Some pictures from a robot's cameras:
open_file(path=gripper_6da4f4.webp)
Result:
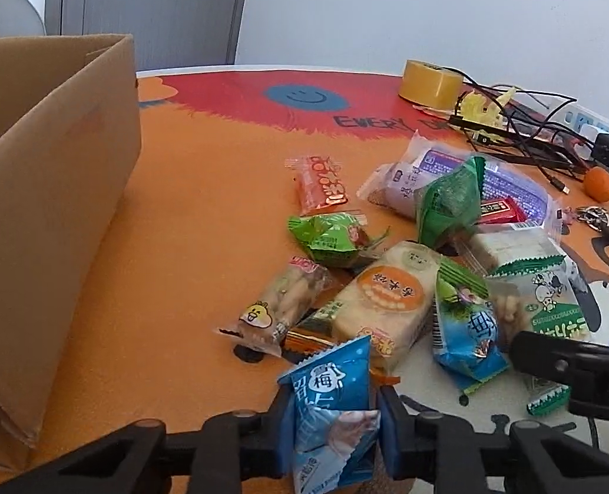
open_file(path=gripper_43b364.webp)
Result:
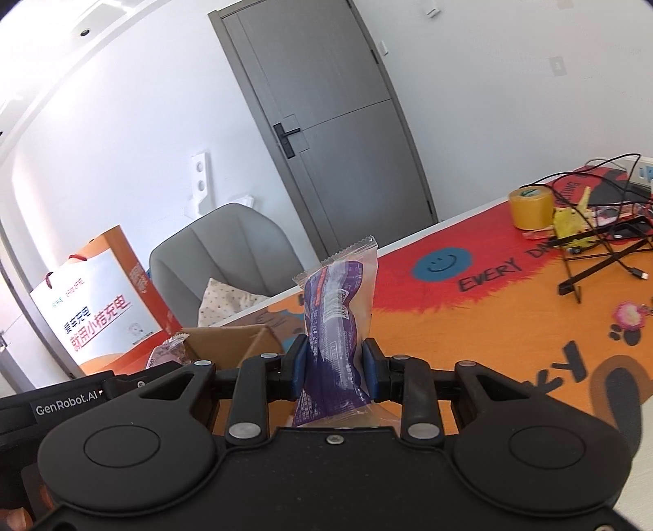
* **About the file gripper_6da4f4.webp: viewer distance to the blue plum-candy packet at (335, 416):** 125mm
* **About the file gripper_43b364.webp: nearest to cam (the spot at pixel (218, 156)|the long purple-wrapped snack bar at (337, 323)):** the long purple-wrapped snack bar at (337, 323)
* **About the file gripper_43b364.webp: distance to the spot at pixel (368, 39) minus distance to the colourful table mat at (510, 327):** 1246mm
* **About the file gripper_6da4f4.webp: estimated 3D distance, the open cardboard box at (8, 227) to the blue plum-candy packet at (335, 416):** 113mm
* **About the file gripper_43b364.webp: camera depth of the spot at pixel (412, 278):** 446mm
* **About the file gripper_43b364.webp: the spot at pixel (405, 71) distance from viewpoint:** 1389mm
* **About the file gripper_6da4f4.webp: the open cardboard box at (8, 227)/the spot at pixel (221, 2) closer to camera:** the open cardboard box at (8, 227)
